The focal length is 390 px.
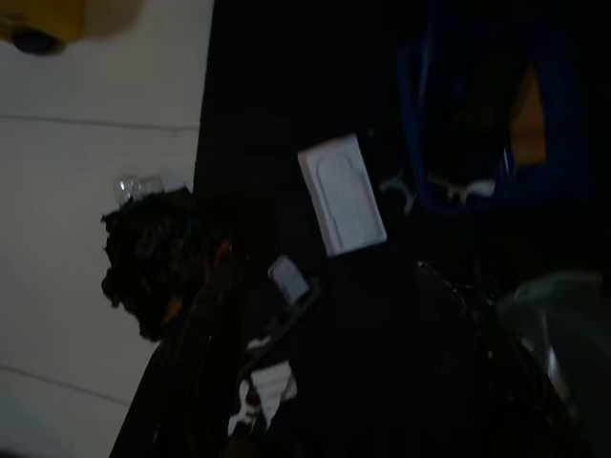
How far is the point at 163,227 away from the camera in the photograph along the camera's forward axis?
63.9 cm

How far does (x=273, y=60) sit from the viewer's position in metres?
0.623

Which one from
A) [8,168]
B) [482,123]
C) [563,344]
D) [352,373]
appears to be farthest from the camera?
[8,168]

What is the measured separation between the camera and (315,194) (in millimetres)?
608

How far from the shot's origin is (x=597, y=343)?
8.42 inches

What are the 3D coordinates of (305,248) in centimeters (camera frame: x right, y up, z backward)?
(-0.7, -3.1, -61.9)

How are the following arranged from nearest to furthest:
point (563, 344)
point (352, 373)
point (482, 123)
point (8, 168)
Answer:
point (563, 344) < point (482, 123) < point (352, 373) < point (8, 168)

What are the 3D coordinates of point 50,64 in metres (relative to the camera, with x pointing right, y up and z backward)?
(-0.508, 0.322, -0.748)

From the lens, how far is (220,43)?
647 mm

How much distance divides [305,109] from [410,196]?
214mm

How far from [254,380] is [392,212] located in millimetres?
368

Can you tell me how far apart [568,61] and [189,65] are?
57.8 centimetres

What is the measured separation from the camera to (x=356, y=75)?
58.8cm

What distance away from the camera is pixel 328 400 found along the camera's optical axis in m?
0.630

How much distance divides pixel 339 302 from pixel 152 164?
16.13 inches

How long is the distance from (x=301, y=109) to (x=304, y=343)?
37.8 cm

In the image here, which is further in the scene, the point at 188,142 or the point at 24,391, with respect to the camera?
the point at 24,391

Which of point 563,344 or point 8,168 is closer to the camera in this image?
point 563,344

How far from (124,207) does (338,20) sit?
45.0 centimetres

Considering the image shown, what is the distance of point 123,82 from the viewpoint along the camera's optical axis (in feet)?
2.308

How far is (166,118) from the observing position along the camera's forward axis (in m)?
0.680

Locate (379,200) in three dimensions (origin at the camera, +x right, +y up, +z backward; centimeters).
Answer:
(10.4, 4.3, -58.5)

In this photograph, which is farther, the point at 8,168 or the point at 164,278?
the point at 8,168
